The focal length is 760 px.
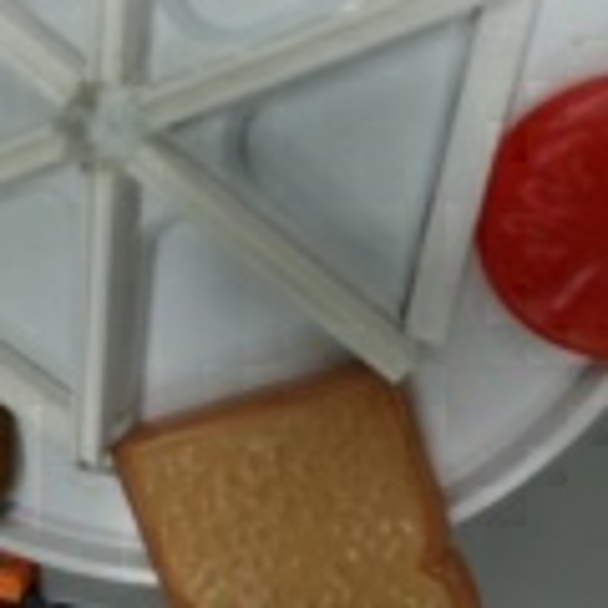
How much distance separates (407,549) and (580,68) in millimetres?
122

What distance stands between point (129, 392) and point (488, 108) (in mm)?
116

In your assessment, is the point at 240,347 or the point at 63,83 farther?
the point at 240,347

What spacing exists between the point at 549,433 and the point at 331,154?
0.09m

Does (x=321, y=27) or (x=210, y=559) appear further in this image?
(x=210, y=559)

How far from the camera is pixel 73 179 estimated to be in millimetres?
185

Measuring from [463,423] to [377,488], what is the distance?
3.0 cm

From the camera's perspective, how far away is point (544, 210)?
6.84 inches

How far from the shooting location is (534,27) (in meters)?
0.17

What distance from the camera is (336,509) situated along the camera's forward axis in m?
0.20

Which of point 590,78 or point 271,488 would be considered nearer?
point 590,78

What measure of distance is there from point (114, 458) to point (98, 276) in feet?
0.18

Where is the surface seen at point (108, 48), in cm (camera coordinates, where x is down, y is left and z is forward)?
(-6.0, 4.7, 16.7)

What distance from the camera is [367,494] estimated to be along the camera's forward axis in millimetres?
197

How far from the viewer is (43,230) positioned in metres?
0.19

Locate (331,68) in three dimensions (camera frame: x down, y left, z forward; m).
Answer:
(-0.059, -0.001, 0.175)

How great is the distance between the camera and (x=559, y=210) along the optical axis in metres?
0.17

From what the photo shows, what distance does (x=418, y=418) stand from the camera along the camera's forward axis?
0.679ft

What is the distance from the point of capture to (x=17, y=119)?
0.587 feet

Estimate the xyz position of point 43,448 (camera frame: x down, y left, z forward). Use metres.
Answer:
(0.035, 0.084, 0.226)

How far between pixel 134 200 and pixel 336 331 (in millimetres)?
57
